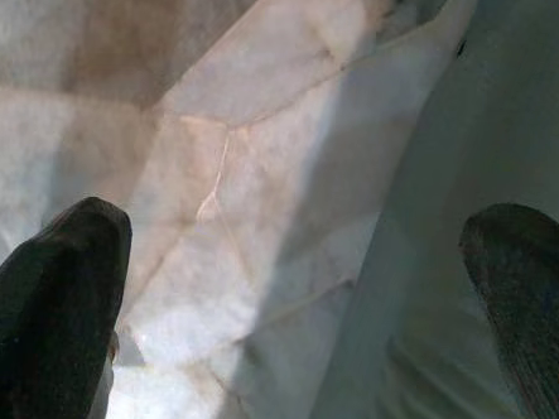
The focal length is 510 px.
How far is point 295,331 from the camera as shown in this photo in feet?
2.315

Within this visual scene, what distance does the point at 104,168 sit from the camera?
2.031 feet

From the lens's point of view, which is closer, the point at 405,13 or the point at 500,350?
the point at 500,350

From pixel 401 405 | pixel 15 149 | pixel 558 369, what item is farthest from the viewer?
pixel 15 149

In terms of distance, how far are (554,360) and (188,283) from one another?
610 millimetres

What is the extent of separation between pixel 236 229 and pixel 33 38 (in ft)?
1.108

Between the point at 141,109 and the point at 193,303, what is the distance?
256 millimetres

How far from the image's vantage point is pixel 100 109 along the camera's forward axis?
0.610 m

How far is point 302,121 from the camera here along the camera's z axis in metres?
0.673

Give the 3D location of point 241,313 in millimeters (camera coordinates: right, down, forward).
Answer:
(-50, 137, 684)

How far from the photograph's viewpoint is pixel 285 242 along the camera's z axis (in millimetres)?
689

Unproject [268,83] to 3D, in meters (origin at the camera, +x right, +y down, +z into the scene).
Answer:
(-0.015, -0.162, 0.656)

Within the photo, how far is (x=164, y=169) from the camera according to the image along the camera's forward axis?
2.092 ft

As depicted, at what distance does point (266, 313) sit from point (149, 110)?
1.002 ft

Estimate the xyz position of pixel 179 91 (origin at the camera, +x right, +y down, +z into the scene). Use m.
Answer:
(-0.124, -0.147, 0.630)

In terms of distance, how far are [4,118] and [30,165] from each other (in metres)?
0.064

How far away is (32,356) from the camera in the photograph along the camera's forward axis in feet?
0.197

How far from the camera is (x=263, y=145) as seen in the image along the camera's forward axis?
66.5 centimetres

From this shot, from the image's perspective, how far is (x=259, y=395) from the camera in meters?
0.703

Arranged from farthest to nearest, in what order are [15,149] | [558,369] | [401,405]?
[15,149], [401,405], [558,369]

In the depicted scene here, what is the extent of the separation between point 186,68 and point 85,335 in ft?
1.945

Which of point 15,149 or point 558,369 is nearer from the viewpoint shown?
point 558,369

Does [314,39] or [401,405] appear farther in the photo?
[314,39]
